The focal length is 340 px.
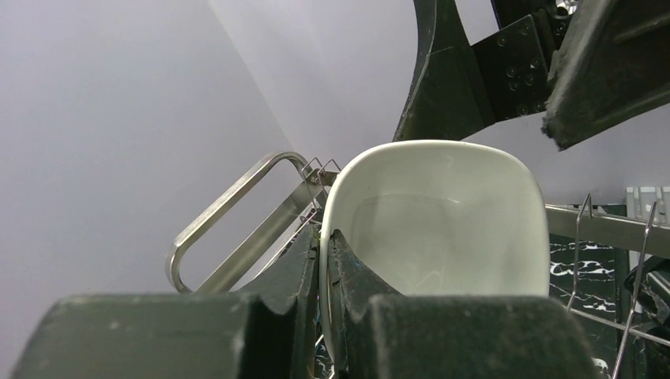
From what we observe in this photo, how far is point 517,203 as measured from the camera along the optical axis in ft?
0.501

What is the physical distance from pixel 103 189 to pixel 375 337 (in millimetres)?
744

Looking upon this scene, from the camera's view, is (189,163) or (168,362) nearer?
(168,362)

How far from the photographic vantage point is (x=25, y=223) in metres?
0.552

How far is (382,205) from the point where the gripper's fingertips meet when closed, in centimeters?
3.1

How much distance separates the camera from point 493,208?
15.8 cm

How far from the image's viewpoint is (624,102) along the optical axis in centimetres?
10.3

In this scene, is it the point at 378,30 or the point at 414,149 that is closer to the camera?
the point at 414,149

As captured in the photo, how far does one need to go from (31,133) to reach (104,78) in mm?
159

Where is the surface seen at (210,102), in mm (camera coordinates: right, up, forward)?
(-280, 214, 805)

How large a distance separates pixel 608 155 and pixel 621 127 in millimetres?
57

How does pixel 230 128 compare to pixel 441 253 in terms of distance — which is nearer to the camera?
pixel 441 253

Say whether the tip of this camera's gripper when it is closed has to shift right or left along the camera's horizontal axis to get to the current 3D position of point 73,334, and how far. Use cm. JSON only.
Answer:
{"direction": "left", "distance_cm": 2.1}

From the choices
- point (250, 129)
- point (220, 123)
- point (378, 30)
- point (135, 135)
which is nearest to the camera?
point (378, 30)

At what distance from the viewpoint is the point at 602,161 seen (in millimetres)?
610

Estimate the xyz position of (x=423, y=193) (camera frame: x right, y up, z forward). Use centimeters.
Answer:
(4.4, -0.1, 16.1)

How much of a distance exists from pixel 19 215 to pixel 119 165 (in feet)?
0.566

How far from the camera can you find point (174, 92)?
739 millimetres

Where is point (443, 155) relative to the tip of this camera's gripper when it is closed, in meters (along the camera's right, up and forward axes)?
(0.053, 0.034, 0.000)

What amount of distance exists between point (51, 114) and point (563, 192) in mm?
968

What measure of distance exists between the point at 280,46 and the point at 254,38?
7.0 cm

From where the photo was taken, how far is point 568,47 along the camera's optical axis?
0.104 metres

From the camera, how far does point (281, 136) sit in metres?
0.974

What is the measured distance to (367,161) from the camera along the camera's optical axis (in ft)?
0.470

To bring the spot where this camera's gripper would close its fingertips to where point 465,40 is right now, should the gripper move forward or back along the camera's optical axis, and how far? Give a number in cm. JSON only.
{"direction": "forward", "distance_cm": 4.9}

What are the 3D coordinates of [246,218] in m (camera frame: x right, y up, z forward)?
(-0.213, -0.066, 0.889)

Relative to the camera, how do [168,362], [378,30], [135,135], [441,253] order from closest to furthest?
[168,362]
[441,253]
[378,30]
[135,135]
